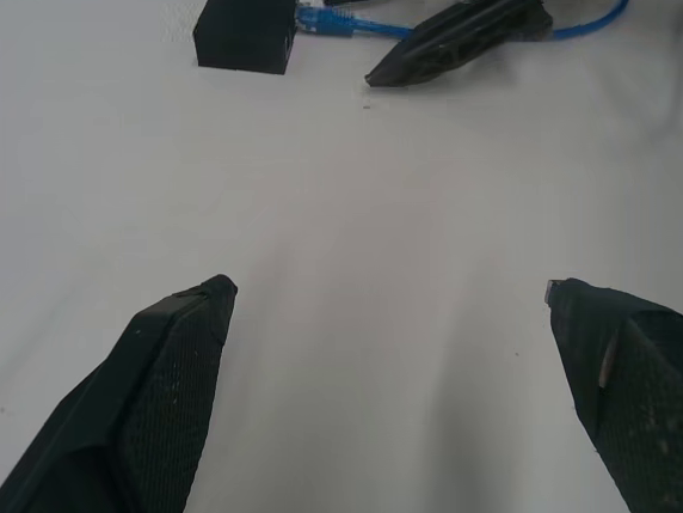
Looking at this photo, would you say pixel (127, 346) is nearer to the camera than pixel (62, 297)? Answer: yes
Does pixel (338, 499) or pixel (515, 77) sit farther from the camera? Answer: pixel (515, 77)
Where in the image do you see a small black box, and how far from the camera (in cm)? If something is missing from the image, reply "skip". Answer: (246, 24), 22.4 centimetres
